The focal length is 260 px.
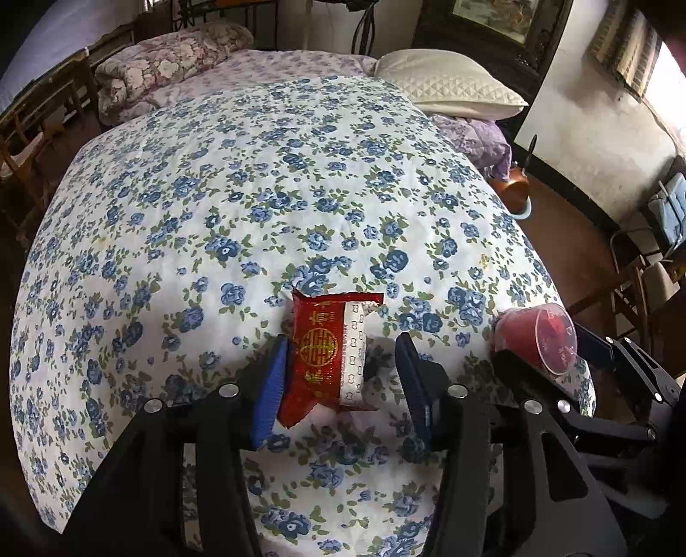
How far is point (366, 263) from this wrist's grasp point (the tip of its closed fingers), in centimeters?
4.9

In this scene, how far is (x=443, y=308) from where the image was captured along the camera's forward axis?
0.472 feet

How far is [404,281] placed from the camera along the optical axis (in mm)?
149

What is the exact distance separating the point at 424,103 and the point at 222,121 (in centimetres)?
41.8

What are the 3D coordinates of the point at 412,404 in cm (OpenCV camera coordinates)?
(2.5, 4.7, 8.4)

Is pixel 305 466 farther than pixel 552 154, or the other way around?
pixel 552 154

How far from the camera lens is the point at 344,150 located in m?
0.21

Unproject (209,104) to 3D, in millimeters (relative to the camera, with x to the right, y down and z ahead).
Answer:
(-168, -211, 248)

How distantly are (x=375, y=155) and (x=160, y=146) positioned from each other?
0.22 meters

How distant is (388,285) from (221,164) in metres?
0.17

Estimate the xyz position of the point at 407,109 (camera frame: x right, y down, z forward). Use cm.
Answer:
(7.5, -19.5, 26.5)

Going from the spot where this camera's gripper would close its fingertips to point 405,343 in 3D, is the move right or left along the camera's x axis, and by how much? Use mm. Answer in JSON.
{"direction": "right", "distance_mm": 26}

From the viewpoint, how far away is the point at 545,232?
0.97 m

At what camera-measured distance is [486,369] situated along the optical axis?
128 mm

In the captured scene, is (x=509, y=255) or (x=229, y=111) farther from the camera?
(x=229, y=111)

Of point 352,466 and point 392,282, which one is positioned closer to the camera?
point 352,466

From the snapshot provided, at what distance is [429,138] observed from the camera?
9.31 inches

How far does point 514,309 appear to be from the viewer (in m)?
0.14

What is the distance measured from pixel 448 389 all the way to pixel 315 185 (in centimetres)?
15.9

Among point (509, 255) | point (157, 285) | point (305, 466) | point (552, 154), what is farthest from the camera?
point (552, 154)

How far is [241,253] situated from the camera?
148mm

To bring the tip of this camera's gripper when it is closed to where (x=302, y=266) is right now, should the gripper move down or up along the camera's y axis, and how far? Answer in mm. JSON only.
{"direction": "up", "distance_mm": 39}

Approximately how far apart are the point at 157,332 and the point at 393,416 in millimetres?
133

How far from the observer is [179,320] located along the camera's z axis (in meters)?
0.12

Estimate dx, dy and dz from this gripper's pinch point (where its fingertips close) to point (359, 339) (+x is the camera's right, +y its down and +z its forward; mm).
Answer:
(7, -7, -23)

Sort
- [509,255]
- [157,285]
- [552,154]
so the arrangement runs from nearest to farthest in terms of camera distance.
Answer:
[157,285] < [509,255] < [552,154]

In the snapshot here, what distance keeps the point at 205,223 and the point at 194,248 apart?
0.068 feet
